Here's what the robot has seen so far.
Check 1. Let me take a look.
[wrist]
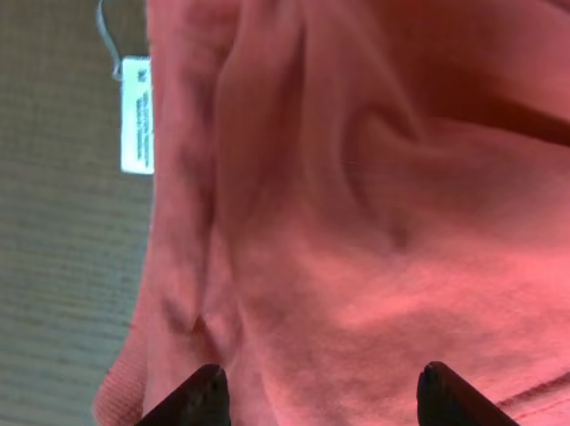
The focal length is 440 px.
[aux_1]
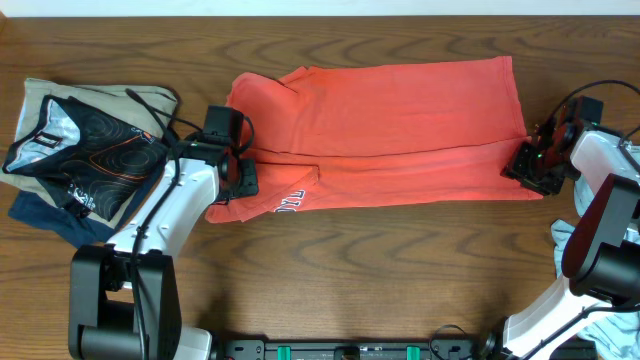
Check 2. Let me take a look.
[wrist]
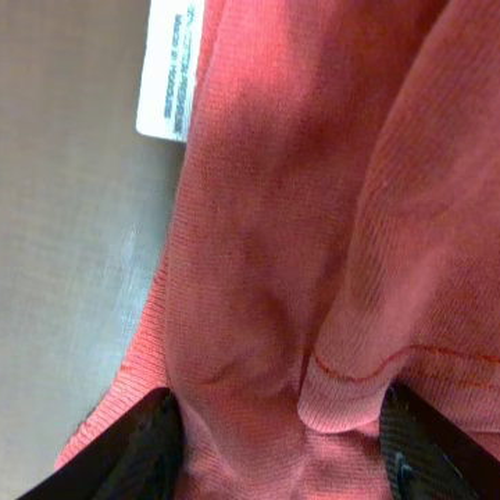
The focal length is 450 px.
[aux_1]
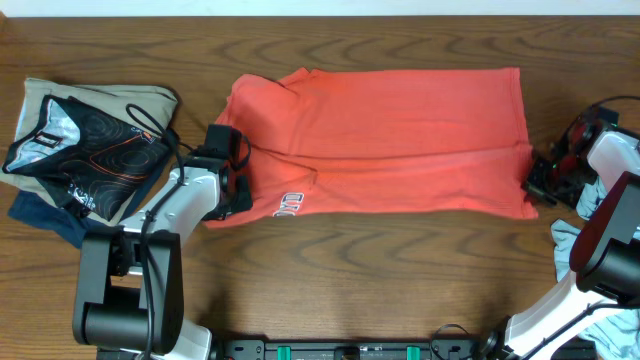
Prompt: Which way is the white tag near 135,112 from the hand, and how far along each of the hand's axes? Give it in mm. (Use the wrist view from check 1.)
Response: 53mm left, 48mm up and 57mm forward in the gripper frame.

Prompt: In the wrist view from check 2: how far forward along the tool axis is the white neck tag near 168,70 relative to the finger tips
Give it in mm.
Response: That'd be 16mm.

